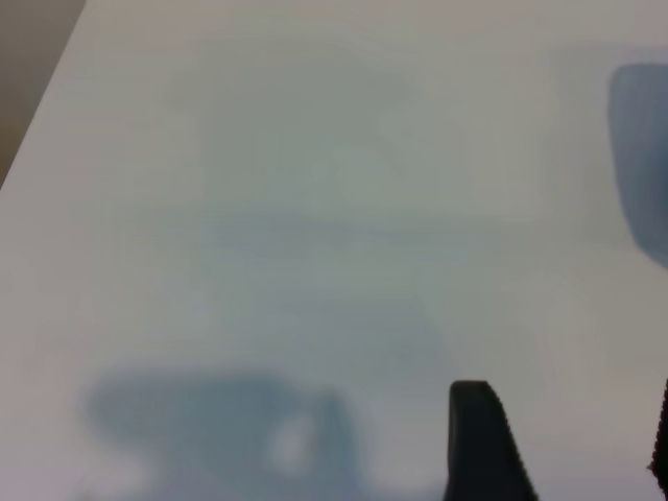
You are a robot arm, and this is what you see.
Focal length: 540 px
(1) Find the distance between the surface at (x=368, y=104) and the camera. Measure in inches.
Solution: It's 16.7 in away.
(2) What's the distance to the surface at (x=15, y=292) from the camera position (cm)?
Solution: About 32.5 cm.
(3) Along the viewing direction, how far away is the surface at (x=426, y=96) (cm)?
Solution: 43.1 cm.
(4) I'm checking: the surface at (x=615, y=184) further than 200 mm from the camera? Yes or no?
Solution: Yes.
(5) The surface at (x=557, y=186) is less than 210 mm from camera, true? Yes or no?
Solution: No.
